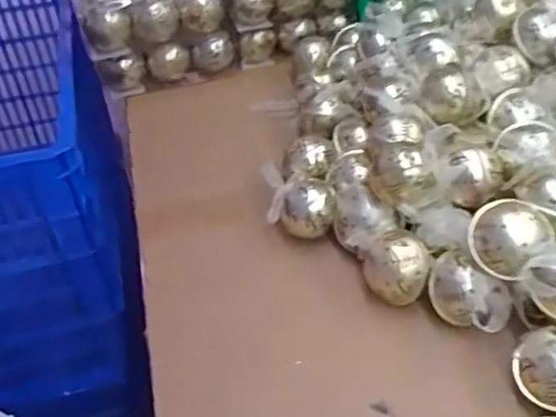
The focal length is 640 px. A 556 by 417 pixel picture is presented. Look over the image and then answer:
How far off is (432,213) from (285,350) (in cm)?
16.4

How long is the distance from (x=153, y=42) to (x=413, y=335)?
48.2 centimetres

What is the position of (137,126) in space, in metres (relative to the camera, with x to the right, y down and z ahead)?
(-0.168, -0.098, 0.781)

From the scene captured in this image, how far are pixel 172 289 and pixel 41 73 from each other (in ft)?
2.85

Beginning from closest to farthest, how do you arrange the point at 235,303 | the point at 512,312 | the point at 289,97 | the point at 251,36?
the point at 512,312
the point at 235,303
the point at 289,97
the point at 251,36

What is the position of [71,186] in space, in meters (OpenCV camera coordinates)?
(-0.228, -0.024, 0.721)

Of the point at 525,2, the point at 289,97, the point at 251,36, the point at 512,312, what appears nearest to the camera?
the point at 512,312

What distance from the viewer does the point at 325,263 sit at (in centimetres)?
57.2

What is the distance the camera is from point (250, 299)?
0.56 meters

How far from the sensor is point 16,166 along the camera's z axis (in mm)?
689

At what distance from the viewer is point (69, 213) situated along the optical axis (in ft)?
2.42

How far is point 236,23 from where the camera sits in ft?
2.72

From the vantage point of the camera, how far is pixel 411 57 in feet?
2.06

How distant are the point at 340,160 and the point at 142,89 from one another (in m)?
0.33

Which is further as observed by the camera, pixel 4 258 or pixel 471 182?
pixel 4 258

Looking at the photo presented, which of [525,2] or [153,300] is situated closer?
[153,300]

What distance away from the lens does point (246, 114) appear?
755 mm

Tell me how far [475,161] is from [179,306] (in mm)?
280

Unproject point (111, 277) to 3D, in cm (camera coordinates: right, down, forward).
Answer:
(-21.0, 8.7, 82.4)

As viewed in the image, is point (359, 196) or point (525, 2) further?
point (525, 2)

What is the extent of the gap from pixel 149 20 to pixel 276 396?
0.49 metres

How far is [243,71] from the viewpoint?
87.3 cm

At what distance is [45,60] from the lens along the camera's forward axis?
4.172 ft
